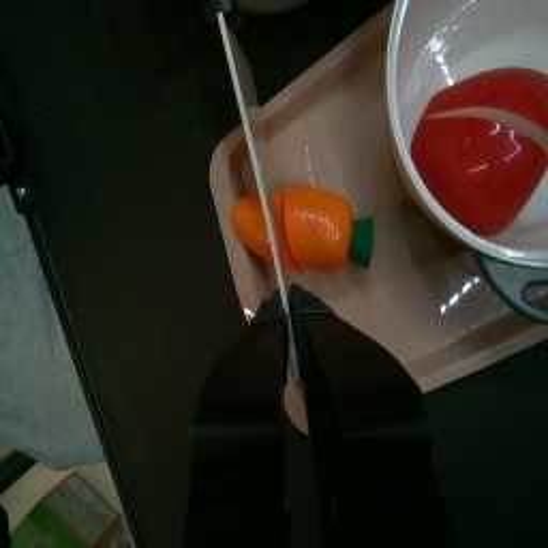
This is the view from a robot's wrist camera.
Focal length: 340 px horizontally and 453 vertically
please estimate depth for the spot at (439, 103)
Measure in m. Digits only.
0.152
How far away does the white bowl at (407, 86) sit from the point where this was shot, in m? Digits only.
0.167
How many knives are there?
There is one knife.
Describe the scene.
A black gripper holds a knife over a toy carrot on a pinkish tray. A white pot with a red toy piece inside sits on the right side of the tray. The tray rests on a dark surface, with a light blue-grey cloth off to the left.
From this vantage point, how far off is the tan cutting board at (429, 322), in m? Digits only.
0.193
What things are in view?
Knife, toy carrot, tray, white pot, red toy food, black gripper, cloth
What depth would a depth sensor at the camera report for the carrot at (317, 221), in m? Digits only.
0.174
